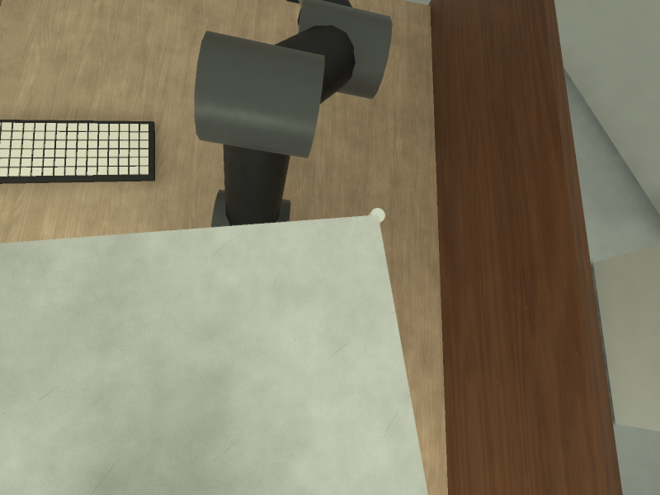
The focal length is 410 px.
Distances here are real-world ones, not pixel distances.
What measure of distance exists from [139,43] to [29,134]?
0.31 metres

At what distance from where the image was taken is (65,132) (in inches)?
31.68

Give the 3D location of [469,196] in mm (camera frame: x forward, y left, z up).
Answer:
(801, -275, 100)

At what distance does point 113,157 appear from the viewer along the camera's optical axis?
81.3 centimetres

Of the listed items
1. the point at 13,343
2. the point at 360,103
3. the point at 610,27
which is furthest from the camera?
the point at 610,27

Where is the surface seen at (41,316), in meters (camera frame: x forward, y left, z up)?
(0.236, 0.167, -0.040)

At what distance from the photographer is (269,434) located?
0.24 m

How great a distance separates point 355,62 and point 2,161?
0.70 metres

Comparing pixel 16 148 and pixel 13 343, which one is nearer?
pixel 13 343

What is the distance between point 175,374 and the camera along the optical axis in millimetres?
242

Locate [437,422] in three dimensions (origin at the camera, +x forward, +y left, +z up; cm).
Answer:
(81.7, -21.5, -35.1)

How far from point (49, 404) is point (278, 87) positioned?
12.07 inches

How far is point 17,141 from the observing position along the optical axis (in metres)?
0.78

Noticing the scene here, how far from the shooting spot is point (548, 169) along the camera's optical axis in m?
0.59

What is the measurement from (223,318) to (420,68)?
38.38 inches

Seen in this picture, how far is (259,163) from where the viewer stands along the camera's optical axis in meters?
0.47

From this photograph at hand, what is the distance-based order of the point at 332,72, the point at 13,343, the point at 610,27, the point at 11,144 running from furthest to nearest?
the point at 610,27
the point at 11,144
the point at 332,72
the point at 13,343

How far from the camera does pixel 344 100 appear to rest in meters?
0.97

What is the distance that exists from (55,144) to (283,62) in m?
0.64

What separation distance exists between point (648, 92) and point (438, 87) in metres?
1.41

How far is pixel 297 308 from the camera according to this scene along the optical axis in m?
0.27

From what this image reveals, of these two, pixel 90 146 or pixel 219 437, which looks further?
pixel 90 146
